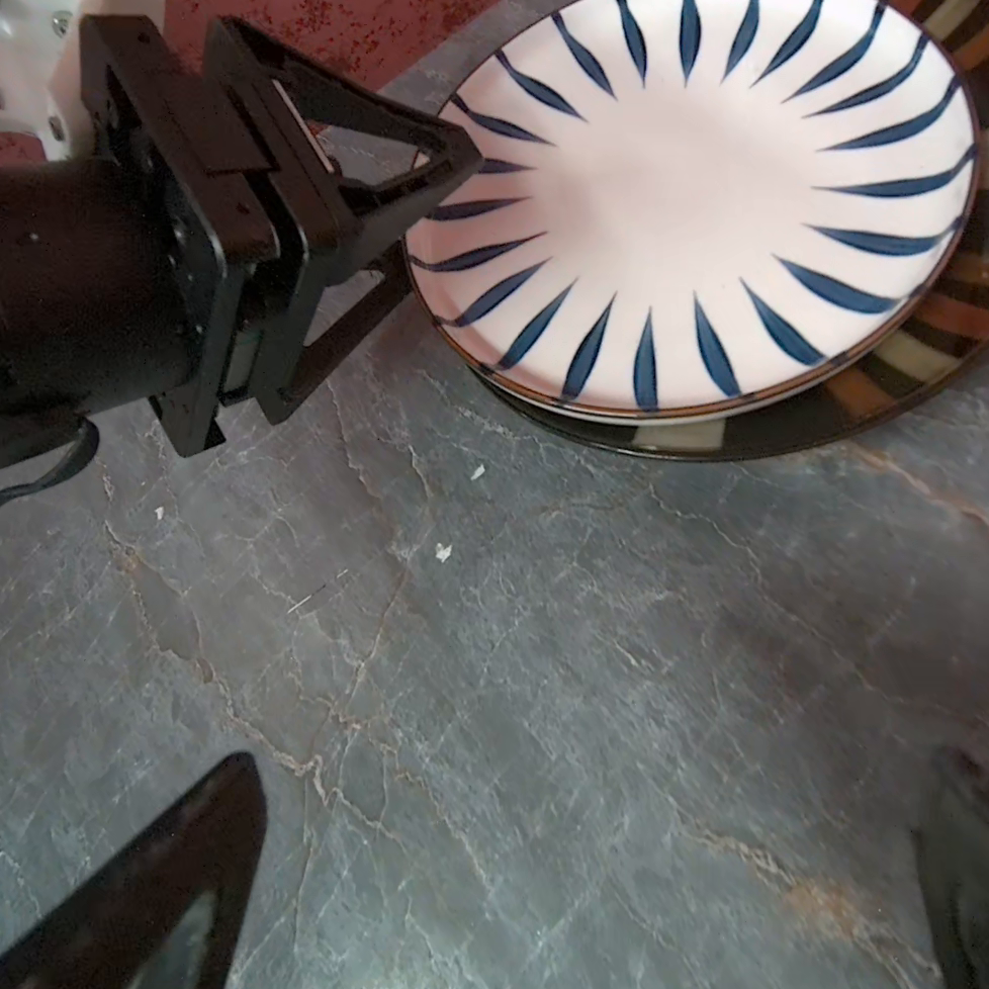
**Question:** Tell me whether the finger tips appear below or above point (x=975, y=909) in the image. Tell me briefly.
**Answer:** In the image, the finger tips are above point (x=975, y=909).

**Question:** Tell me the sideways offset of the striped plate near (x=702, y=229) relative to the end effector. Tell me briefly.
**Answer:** I'd say 4.7 cm to the right.

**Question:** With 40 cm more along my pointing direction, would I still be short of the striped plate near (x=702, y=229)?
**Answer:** No

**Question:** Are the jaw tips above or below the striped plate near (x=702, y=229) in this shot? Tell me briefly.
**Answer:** In the shot, the jaw tips are below the striped plate near (x=702, y=229).

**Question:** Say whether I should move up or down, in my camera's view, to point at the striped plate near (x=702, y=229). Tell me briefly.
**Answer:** Should be up.

